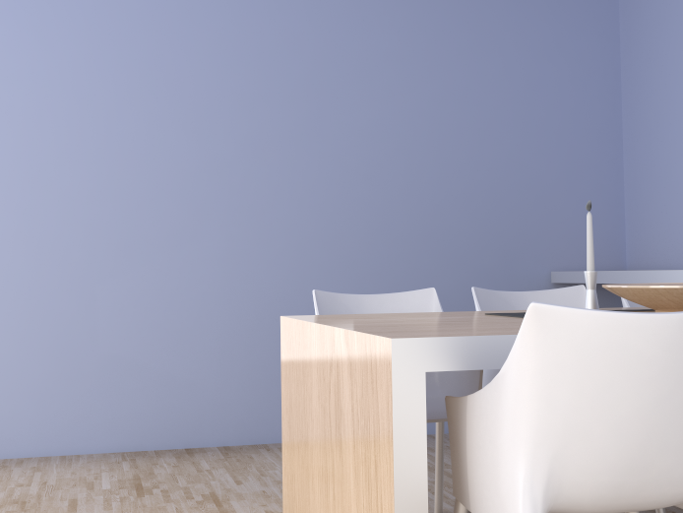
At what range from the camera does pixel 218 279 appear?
431cm

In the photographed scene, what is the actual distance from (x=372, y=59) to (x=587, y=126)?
50.3 inches

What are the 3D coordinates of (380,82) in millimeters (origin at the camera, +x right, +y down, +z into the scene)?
(202, -912, 4574)

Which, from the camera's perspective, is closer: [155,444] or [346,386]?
[346,386]

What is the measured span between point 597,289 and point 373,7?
196 centimetres

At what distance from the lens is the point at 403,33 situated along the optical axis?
461cm

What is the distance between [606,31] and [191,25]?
7.61ft

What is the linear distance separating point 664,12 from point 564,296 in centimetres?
216

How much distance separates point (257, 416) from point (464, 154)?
1752mm

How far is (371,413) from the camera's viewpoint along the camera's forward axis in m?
1.81

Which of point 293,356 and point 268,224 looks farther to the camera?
point 268,224

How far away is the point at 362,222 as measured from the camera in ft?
14.8

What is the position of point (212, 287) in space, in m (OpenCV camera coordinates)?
(-0.64, 0.15, 4.30)

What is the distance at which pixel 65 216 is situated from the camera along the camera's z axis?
4.11 m

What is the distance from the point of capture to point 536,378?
153 cm

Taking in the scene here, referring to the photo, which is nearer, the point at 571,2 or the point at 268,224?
the point at 268,224

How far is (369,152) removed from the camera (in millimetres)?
4547

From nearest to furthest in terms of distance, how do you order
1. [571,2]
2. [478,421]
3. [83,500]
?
[478,421], [83,500], [571,2]

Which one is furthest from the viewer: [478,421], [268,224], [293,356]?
[268,224]

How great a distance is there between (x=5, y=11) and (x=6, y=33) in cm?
11

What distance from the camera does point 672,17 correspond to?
454cm

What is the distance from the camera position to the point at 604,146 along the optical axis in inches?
194

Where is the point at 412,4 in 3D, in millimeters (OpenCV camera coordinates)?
(376, -1334, 4633)
